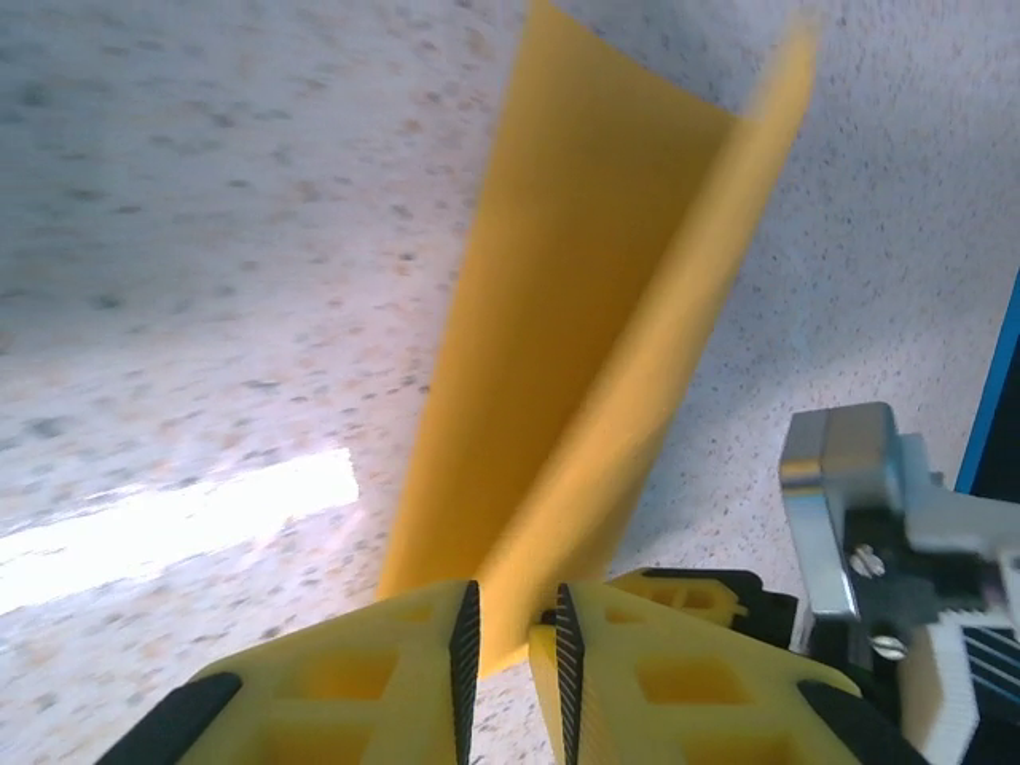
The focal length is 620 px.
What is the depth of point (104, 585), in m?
0.130
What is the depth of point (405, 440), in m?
0.166
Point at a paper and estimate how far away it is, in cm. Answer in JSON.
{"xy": [625, 192], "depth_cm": 18.8}
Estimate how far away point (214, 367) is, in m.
0.131
